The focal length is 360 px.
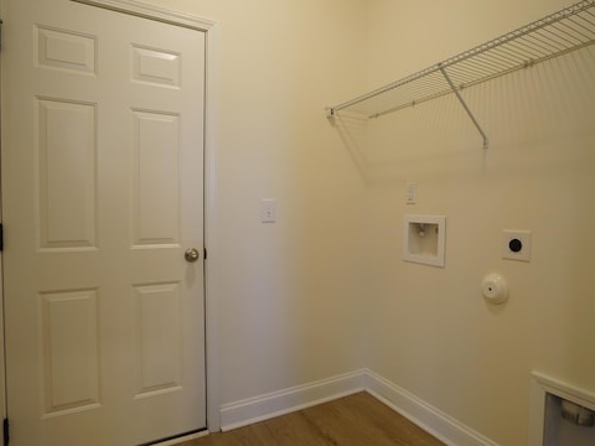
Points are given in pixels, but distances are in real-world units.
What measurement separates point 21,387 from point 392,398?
182cm

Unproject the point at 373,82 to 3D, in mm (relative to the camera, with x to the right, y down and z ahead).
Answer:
(485, -886, 2218)

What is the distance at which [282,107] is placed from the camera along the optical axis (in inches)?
78.8

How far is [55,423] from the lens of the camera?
1630mm

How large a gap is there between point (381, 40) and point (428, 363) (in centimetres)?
190

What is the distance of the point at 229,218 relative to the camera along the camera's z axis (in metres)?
1.90

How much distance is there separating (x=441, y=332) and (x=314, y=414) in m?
0.87

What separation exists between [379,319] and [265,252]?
840 millimetres

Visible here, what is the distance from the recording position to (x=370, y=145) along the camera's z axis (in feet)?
7.42

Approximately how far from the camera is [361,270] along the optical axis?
2.30 metres

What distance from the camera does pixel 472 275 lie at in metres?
1.61

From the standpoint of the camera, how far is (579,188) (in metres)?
1.22

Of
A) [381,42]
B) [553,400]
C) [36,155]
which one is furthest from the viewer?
[381,42]

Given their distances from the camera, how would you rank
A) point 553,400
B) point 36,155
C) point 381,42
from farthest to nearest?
point 381,42, point 36,155, point 553,400

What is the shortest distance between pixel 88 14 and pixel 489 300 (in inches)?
84.8

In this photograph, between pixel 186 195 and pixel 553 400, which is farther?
pixel 186 195

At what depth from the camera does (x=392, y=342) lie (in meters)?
2.10

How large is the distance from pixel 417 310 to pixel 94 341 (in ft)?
5.22

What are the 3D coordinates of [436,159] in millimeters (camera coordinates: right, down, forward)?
(719, -328, 1786)

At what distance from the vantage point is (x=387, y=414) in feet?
6.55

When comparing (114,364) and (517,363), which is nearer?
(517,363)

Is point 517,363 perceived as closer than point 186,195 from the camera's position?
Yes

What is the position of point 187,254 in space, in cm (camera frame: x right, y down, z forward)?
(-54, 16, 181)
